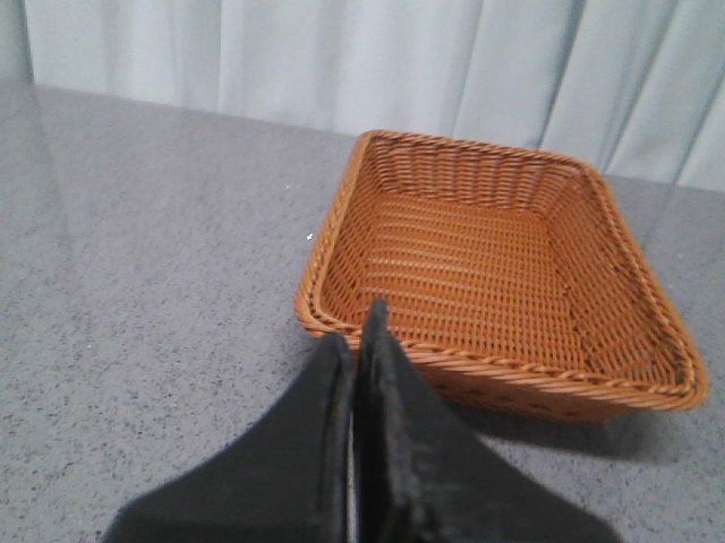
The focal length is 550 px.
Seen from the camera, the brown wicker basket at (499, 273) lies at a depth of 48 cm.
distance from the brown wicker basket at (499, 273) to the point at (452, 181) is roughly 14 cm
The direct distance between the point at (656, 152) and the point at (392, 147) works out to 38 cm.
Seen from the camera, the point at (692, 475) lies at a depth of 34 cm.
